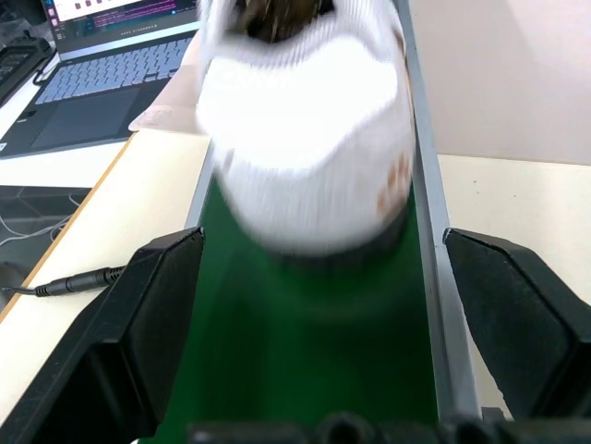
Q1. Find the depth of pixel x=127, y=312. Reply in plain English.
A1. From where the picture was taken, pixel x=127, y=312 is about 2.5 inches away.

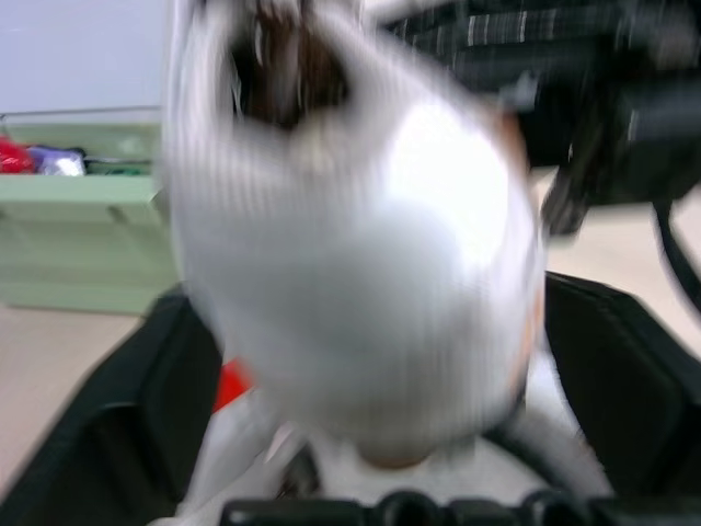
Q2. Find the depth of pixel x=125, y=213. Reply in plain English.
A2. From where the picture was taken, pixel x=125, y=213 is about 10.9 inches away.

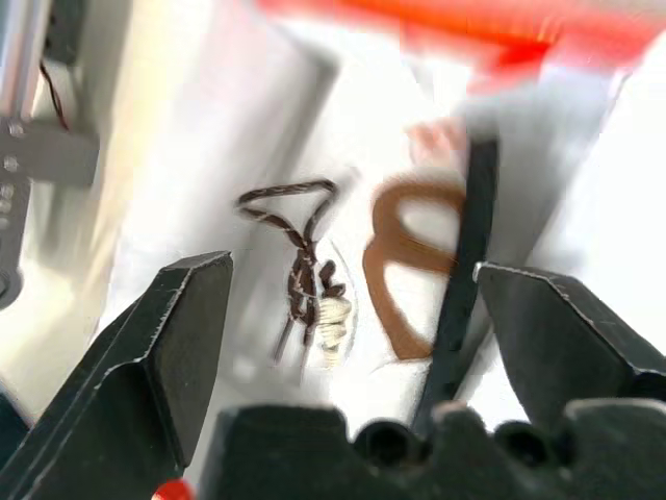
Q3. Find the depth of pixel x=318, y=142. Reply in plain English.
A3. From where the picture was taken, pixel x=318, y=142 is about 7.6 inches away.

